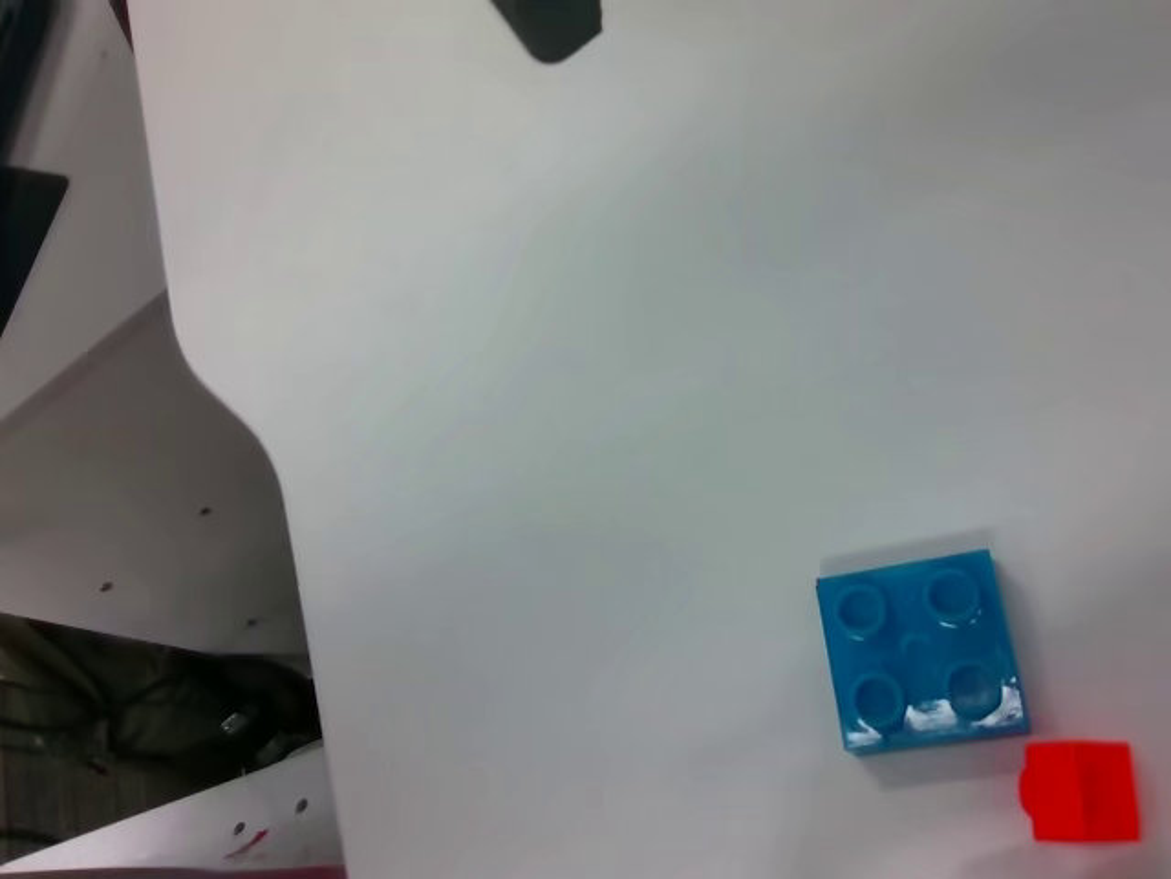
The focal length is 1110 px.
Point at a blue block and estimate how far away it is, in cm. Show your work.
Position in the image: (919, 643)
Endpoints: (905, 561), (939, 745)
Size in the image = sqrt((939 - 905)^2 + (745 - 561)^2) = 187 px
True size ≈ 3.2 cm
Distance from the camera = focal length * true size / size in the image = 1110 * 3.2 / 187 = 19.0 cm
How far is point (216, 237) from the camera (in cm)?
30.1
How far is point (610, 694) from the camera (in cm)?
22.3
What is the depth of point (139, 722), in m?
1.05
